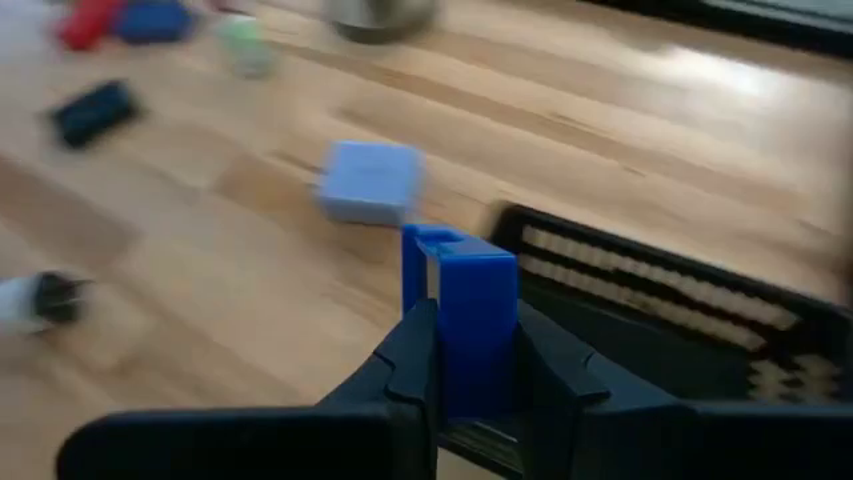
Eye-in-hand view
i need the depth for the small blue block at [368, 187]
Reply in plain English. Measured from the camera, the small blue block at [368, 187] is 25 cm away.
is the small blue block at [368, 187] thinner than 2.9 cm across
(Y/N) N
